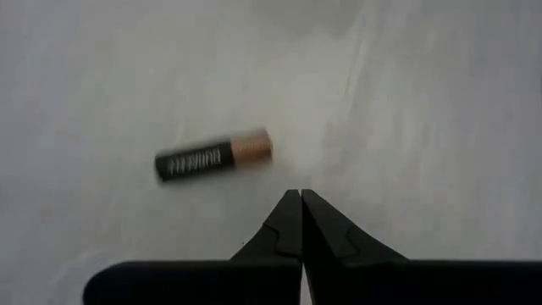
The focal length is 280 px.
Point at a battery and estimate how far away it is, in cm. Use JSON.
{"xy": [224, 155], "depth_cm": 11.9}
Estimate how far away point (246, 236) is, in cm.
12.5
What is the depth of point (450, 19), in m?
0.141
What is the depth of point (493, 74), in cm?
13.9
